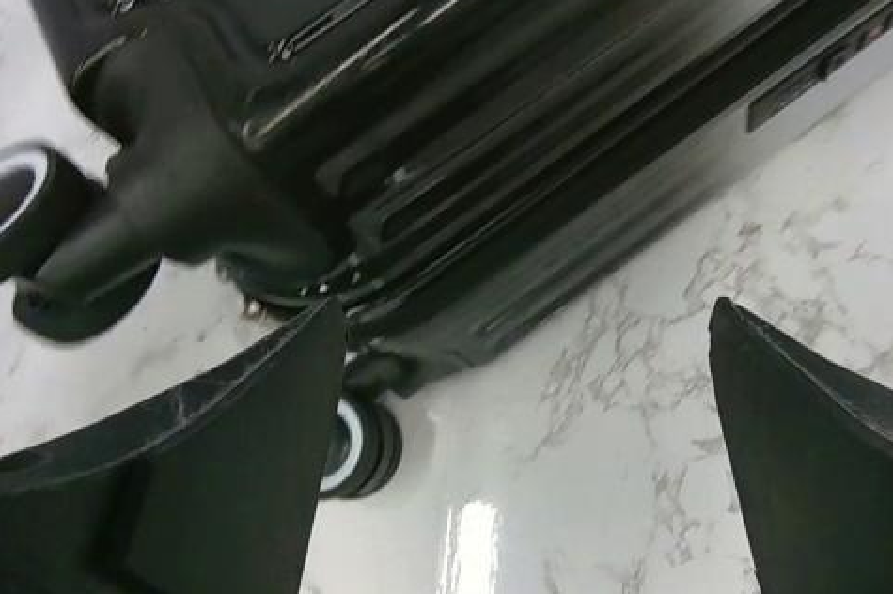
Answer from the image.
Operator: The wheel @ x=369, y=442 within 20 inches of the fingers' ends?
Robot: yes
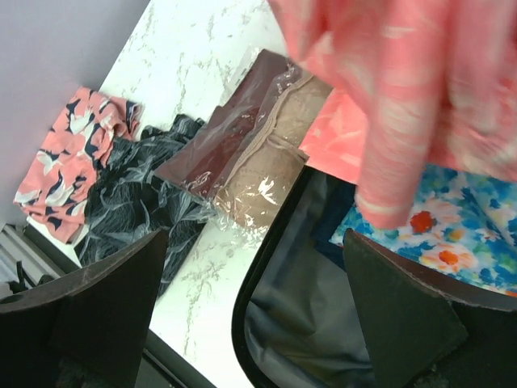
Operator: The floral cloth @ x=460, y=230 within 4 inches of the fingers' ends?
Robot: no
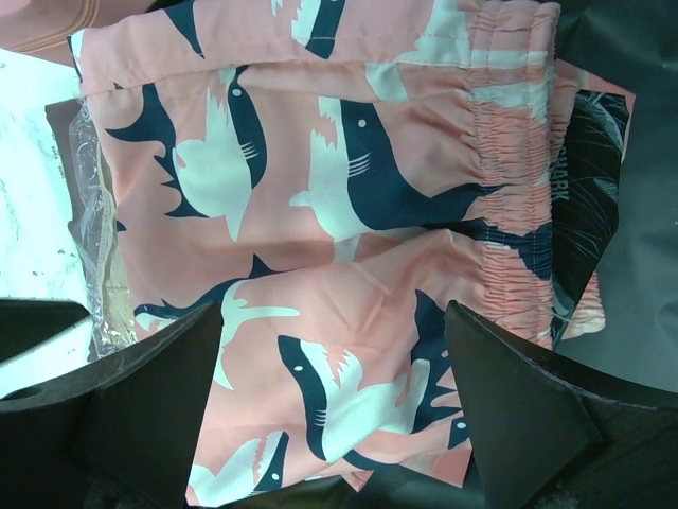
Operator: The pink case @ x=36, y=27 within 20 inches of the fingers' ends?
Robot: yes
